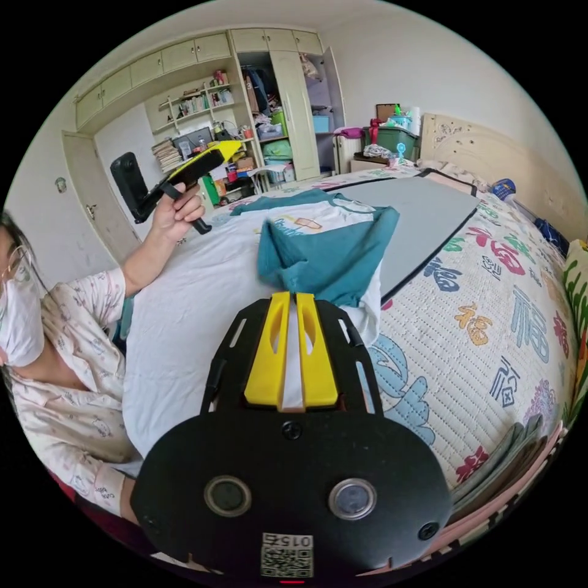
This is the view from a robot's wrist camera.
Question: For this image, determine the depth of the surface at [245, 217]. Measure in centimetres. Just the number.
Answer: 64.7

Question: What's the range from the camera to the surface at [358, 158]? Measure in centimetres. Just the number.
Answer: 176.8

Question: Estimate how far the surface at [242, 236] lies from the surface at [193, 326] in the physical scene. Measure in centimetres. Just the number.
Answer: 33.7

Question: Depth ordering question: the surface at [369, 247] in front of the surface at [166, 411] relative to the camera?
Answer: no

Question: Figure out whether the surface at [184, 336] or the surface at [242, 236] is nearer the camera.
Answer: surface at [184, 336]

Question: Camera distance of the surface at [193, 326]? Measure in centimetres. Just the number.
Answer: 31.1

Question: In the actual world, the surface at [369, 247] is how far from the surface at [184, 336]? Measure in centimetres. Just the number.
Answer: 42.7

